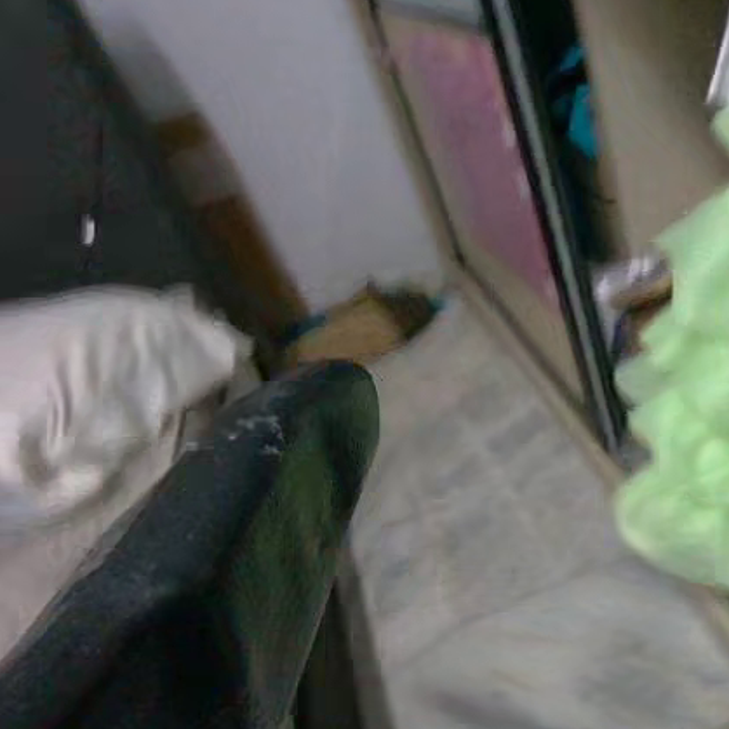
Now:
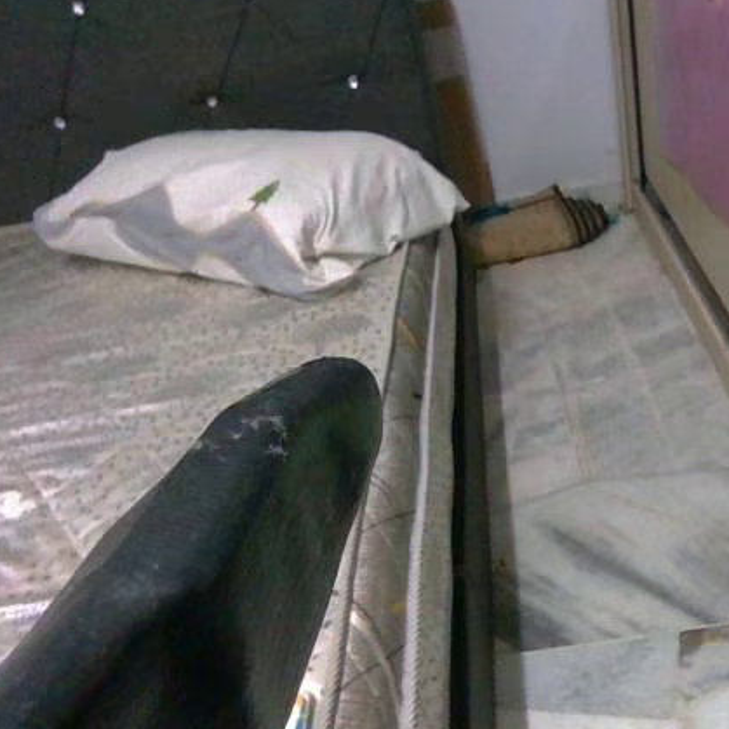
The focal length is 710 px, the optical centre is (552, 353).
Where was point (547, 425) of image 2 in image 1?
[408, 562]
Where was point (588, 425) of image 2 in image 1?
[454, 550]
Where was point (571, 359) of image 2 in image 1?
[421, 475]
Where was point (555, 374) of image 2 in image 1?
[407, 498]
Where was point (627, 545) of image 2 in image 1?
[522, 692]
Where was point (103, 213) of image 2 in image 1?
out of view
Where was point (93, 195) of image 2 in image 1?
out of view
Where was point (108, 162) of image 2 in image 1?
out of view
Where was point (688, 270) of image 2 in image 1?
[524, 348]
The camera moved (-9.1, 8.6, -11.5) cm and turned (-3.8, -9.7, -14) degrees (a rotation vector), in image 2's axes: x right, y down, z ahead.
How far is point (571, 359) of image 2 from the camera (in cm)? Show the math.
Match in image 1: (421, 475)
Lens distortion: small
Without the rotation = (421, 475) rotated by (3.8, 9.7, 14) degrees = (523, 406)
Disparity in x = 523 - 571 = -48 px
Pixels from centre = 523 - 552 = -29 px
Depth = (focal length * move right - pixels from centre * move ahead) / disparity = (710 * (-9.1) - (-29) * (-11.5)) / (-48) = (-6461 - 333.5) / (-48) = -6794.5 / (-48) = 141.6 cm
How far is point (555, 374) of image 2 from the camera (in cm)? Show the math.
Match in image 1: (407, 498)
Lens distortion: small
Without the rotation = (407, 498) rotated by (3.8, 9.7, 14) degrees = (505, 424)
Disparity in x = 505 - 555 = -50 px
Pixels from centre = 505 - 552 = -47 px
Depth = (focal length * move right - pixels from centre * move ahead) / disparity = (710 * (-9.1) - (-47) * (-11.5)) / (-50) = (-6461 - 540.5) / (-50) = -7001.5 / (-50) = 140.0 cm
